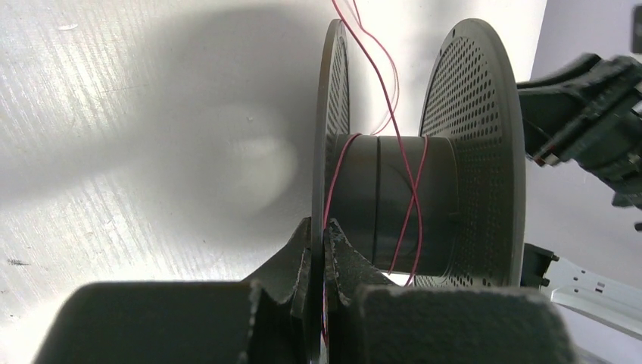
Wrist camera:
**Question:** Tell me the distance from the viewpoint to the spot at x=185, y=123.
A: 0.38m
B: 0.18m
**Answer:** B

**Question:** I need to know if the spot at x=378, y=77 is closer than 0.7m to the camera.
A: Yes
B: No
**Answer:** A

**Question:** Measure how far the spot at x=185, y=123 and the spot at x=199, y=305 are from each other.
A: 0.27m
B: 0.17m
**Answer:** B

